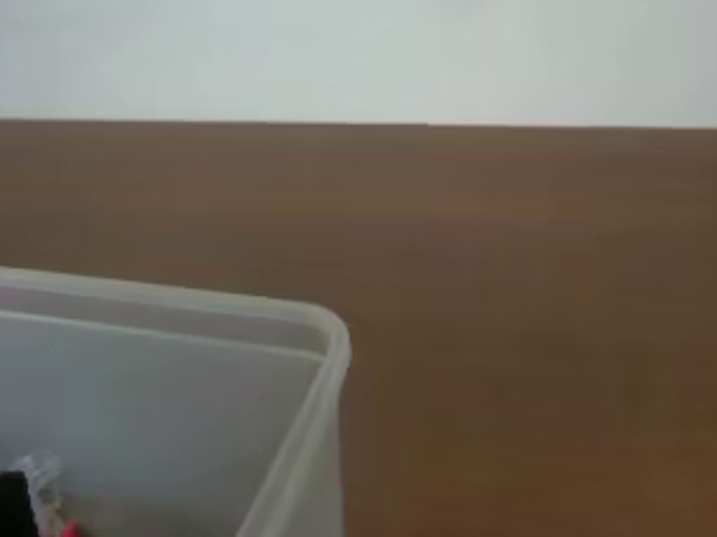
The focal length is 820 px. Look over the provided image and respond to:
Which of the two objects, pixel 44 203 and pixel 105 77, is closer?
pixel 44 203

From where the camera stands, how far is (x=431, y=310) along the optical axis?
0.427 metres

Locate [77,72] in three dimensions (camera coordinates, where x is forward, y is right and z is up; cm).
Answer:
(68.3, -22.9, 16.2)

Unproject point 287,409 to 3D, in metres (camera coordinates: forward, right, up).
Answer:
(0.279, -0.023, -0.046)

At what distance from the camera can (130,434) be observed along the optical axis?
30.9 centimetres

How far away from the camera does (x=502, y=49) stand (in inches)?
23.45

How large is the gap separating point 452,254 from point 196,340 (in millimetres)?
223

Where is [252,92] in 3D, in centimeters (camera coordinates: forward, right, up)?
(65.9, -8.4, 14.2)

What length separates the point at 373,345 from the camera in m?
0.407

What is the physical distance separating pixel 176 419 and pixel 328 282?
0.174m

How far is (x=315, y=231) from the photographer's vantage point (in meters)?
0.508

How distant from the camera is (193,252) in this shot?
19.68 inches

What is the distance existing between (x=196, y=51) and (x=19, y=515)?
0.595 meters

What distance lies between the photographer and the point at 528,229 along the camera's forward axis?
48.9 centimetres

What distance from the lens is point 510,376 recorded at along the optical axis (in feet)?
1.244

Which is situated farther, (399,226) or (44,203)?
(44,203)

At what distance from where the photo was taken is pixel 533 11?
1.888 ft

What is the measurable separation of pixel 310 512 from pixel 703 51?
473 millimetres

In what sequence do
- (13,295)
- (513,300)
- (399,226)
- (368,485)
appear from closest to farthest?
(13,295), (368,485), (513,300), (399,226)

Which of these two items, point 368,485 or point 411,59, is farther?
point 411,59

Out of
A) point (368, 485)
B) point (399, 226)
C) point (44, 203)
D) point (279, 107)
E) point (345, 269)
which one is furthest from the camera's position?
point (279, 107)

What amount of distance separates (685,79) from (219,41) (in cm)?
35.6

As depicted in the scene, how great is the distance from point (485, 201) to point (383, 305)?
0.125 meters
